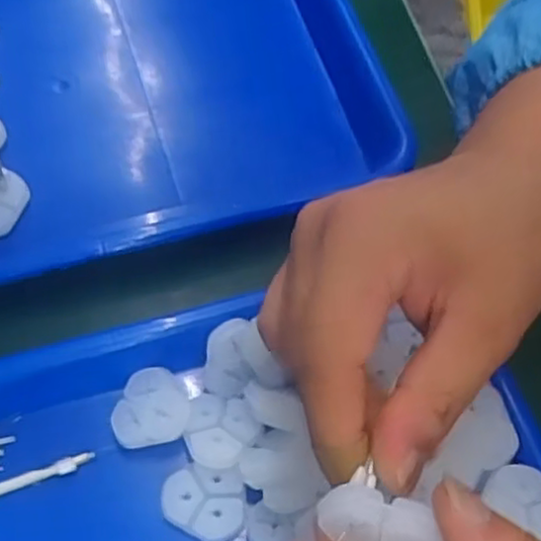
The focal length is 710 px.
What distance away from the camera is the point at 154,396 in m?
0.31

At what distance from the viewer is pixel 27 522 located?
288 mm

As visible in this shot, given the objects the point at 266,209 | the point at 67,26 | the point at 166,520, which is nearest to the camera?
the point at 166,520

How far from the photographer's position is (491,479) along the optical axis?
0.29 metres

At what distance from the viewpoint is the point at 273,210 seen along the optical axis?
1.161ft

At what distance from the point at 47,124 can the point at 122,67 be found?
55 millimetres

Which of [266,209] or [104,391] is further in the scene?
[266,209]

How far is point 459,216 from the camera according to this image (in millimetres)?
229

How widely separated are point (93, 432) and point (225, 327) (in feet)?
0.26

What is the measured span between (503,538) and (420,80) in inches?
12.20

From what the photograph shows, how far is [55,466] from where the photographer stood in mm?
297

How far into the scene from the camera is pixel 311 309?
0.714 ft

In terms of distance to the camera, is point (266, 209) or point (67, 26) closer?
point (266, 209)

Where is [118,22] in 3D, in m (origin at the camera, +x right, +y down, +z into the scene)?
(-0.091, -0.144, 0.433)

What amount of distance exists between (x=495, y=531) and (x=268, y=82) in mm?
298

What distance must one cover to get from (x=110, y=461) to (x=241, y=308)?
3.59 inches

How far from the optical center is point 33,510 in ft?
0.95

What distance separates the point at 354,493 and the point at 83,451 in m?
0.15

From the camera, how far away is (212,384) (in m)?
0.32

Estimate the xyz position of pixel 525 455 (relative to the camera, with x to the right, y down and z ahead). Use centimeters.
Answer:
(10.6, 7.8, 29.4)

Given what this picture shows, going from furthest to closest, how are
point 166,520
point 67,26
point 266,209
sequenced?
point 67,26, point 266,209, point 166,520

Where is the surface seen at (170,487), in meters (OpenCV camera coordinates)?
(-0.044, 0.095, 0.298)
